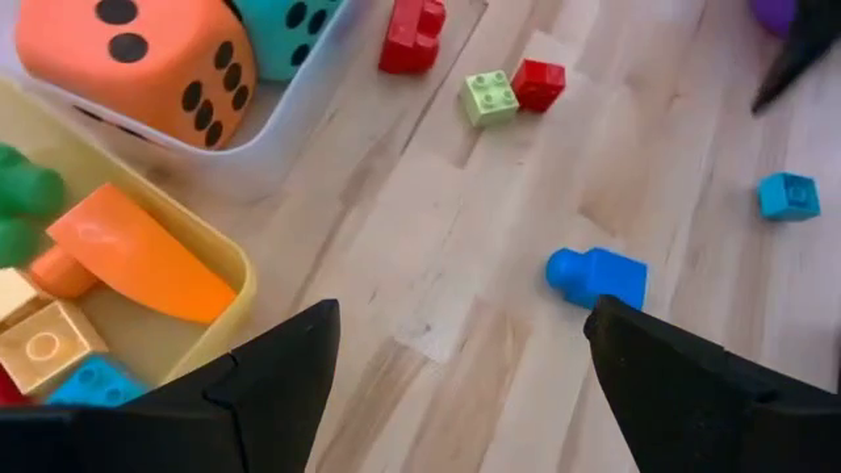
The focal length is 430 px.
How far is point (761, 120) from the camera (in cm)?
37.9
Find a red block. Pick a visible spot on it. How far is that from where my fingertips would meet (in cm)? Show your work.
Where the fingertips would meet: at (463, 315), depth: about 11.0 cm
Red block: at (415, 51), depth: about 30.0 cm
Ahead = object depth - fingertip depth = 30.0 - 11.0 = 19.0 cm
Right of the fingertips: about -1.6 cm
Down from the fingertips: about -15.3 cm
Straight-line distance = sqrt(ahead^2 + right^2 + down^2) = sqrt(19.0^2 + (-1.6)^2 + (-15.3)^2) = 24.4 cm
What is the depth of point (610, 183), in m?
0.33
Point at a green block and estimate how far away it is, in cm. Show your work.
Pixel: (489, 99)
Opposite edges: (479, 74), (498, 122)
Size in pixels = sqrt((498 - 479)^2 + (122 - 74)^2) = 52 px
True size: about 3.7 cm
Distance from the camera = focal length * true size / size in pixels = 430 * 3.7 / 52 = 30.6 cm
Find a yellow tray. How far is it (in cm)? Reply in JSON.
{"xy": [162, 346], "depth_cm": 23.7}
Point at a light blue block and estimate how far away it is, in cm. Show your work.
Pixel: (790, 202)
Opposite edges: (789, 174), (789, 220)
Size in pixels = 220 - 174 = 46 px
True size: about 3.6 cm
Distance from the camera = focal length * true size / size in pixels = 430 * 3.6 / 46 = 33.7 cm
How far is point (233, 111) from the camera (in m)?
0.26
